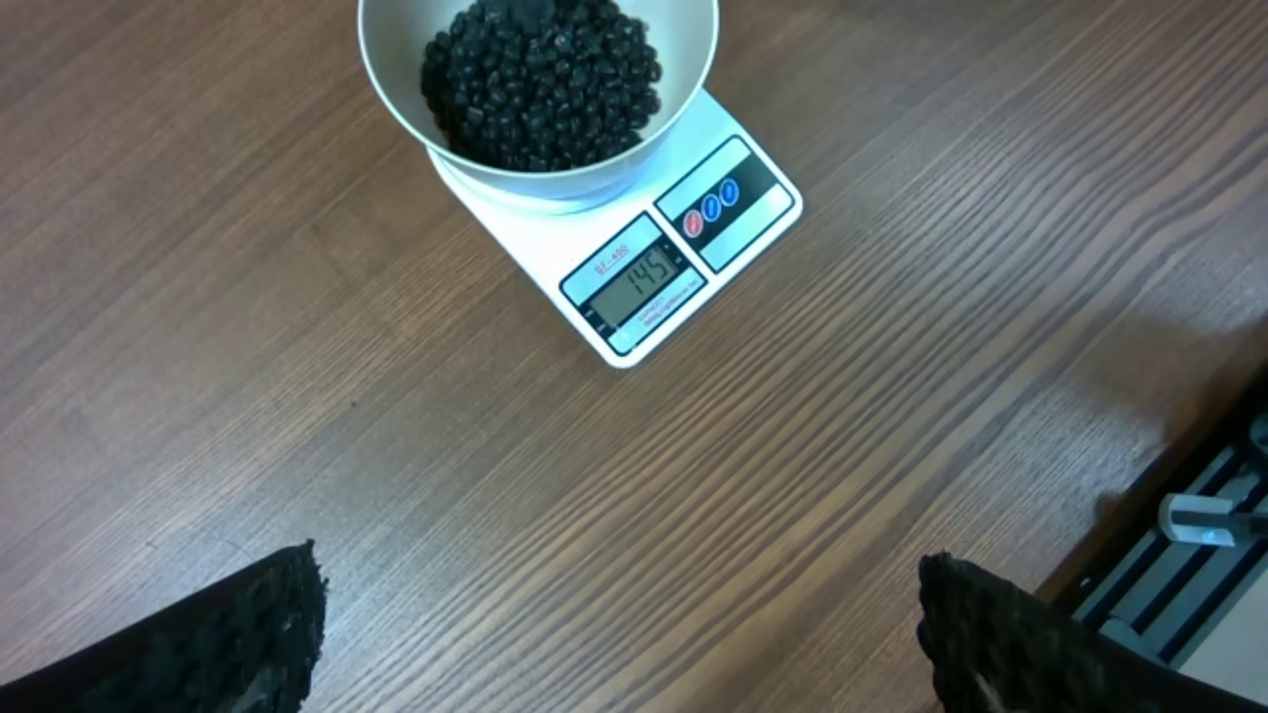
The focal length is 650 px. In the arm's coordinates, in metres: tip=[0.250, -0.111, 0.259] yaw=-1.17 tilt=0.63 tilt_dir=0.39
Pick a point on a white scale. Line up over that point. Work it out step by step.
White scale: pixel (636, 258)
Going straight down, the gripper lands at: (630, 499)
Error right in the image ≈ 0.001 m
Error up in the image ≈ 0.134 m
Image right, in the arm's axes = (cos(yaw), sin(yaw)) = (cos(-1.17), sin(-1.17)) = (0.390, -0.921)
Image up, in the arm's axes = (-sin(yaw), cos(yaw)) = (0.921, 0.390)
Move = error right × image right + error up × image up = 0.001 × (0.390, -0.921) + 0.134 × (0.921, 0.390) = (0.124, 0.051) m
Goal = tip + move = (0.250, -0.111) + (0.124, 0.051) = (0.374, -0.060) m
Distance to move = √(0.124² + 0.051²) = 0.134 m
Lined up before moving (within 0.02 m)? 0.134 ≥ 0.02, so no
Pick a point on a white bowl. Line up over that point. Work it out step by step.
White bowl: pixel (684, 36)
Going straight down, the gripper lands at: (630, 499)
Error right in the image ≈ 0.024 m
Error up in the image ≈ 0.241 m
Image right, in the arm's axes = (cos(yaw), sin(yaw)) = (cos(-1.17), sin(-1.17)) = (0.390, -0.921)
Image up, in the arm's axes = (-sin(yaw), cos(yaw)) = (0.921, 0.390)
Move = error right × image right + error up × image up = 0.024 × (0.390, -0.921) + 0.241 × (0.921, 0.390) = (0.231, 0.072) m
Goal = tip + move = (0.250, -0.111) + (0.231, 0.072) = (0.481, -0.039) m
Distance to move = √(0.231² + 0.072²) = 0.242 m
Lined up before moving (within 0.02 m)? 0.242 ≥ 0.02, so no
